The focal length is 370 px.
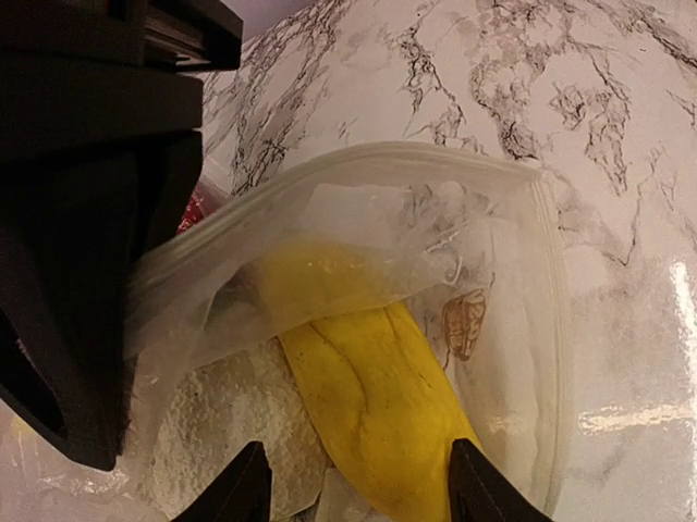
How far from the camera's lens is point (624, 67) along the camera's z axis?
0.14 metres

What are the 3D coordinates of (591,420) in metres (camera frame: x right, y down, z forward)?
(0.082, 0.053, 0.102)

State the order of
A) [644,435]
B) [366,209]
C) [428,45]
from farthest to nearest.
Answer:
[428,45]
[366,209]
[644,435]

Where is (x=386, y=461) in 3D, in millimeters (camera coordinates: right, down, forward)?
(9, 56, 97)

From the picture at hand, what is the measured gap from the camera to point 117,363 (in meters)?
0.05

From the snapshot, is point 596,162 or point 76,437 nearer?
point 76,437

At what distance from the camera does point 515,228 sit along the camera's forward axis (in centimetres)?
14.4

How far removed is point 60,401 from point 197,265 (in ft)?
0.13

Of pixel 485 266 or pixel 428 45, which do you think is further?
pixel 428 45

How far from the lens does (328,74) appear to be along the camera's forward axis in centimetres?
26.3

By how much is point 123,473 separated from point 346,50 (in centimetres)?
30.7

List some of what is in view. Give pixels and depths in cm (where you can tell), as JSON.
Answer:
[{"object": "zip-top bag", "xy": [512, 283], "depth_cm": 13.6}, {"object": "white cauliflower", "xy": [212, 425]}]

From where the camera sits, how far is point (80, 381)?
0.04 m

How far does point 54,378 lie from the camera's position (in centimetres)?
4.4

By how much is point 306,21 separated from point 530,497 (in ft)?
1.43

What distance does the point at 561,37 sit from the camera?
6.53 inches

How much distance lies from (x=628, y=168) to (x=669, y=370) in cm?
8.6

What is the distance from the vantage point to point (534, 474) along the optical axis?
0.10 m
